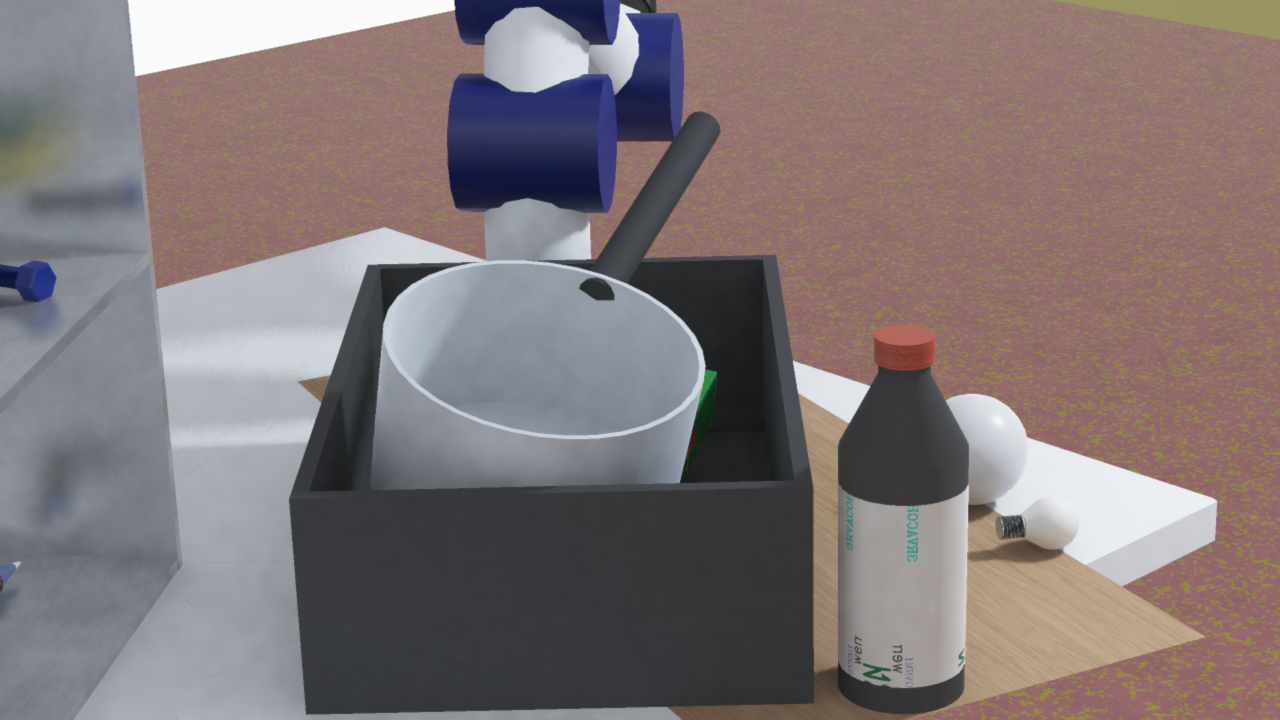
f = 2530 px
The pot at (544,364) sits 143 cm from the camera.
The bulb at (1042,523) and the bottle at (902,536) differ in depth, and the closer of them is the bottle.
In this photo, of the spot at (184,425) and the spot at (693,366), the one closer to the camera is the spot at (693,366).
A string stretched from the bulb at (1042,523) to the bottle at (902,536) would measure 23 cm.
